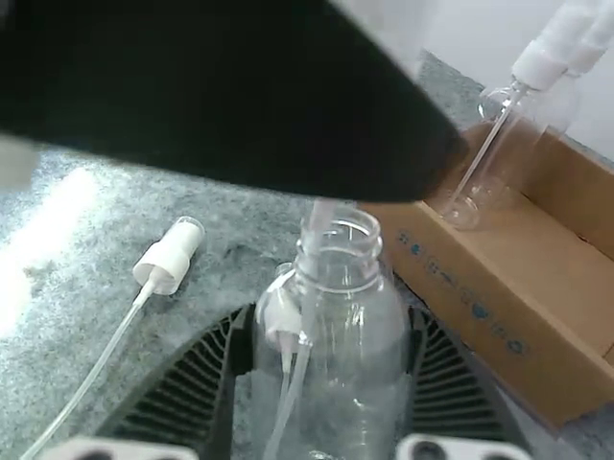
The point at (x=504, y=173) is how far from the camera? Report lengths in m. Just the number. 0.301
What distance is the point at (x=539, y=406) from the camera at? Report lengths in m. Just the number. 0.215
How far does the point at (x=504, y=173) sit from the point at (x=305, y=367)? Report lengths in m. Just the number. 0.237
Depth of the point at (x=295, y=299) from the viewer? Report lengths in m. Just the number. 0.122
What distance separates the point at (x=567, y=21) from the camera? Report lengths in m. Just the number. 0.215
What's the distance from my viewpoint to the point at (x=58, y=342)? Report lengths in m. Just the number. 0.191
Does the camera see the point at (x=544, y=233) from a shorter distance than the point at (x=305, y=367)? no
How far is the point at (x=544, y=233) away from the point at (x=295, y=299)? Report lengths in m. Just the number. 0.235
